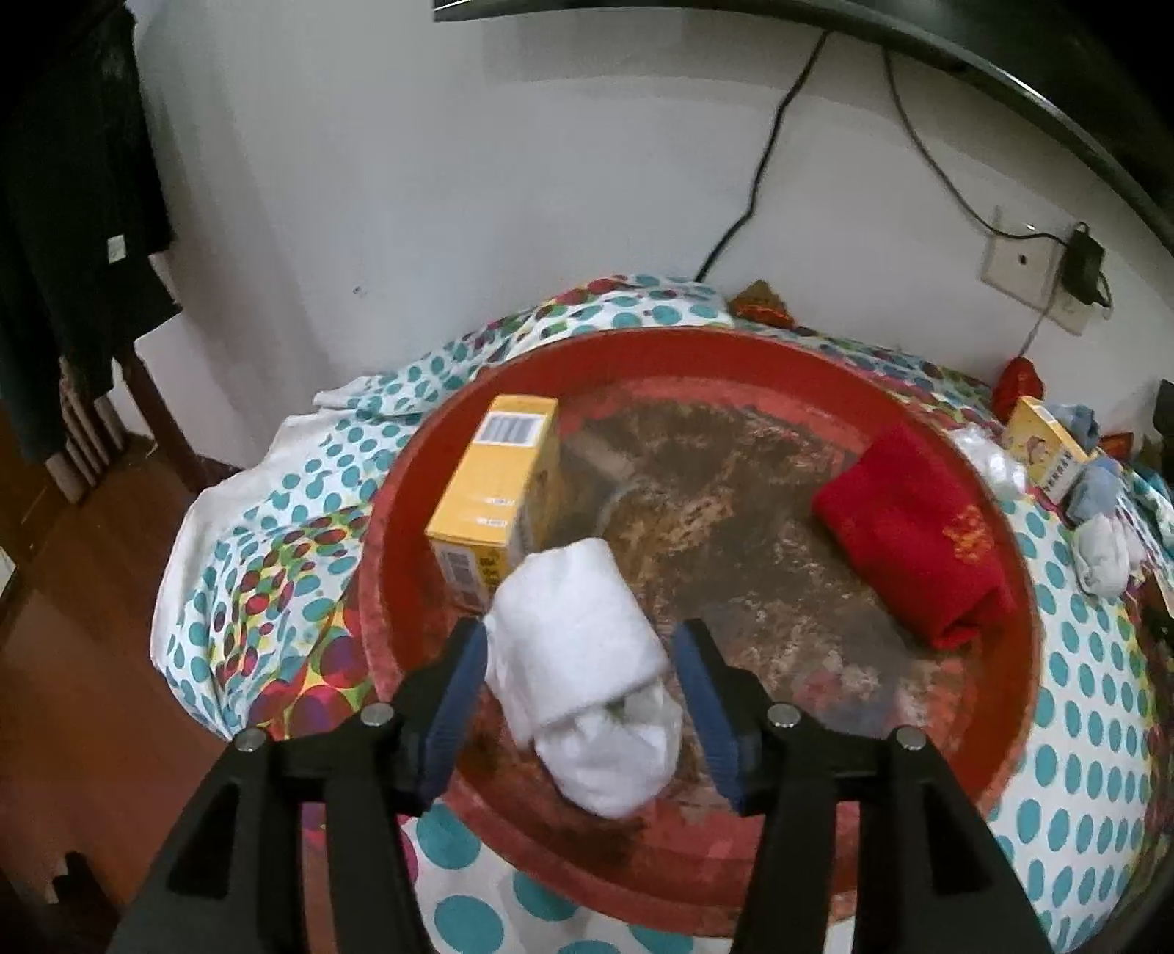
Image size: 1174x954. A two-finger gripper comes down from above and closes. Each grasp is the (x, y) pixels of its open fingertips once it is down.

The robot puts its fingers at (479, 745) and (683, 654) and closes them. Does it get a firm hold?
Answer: Yes

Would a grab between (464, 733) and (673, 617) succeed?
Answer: Yes

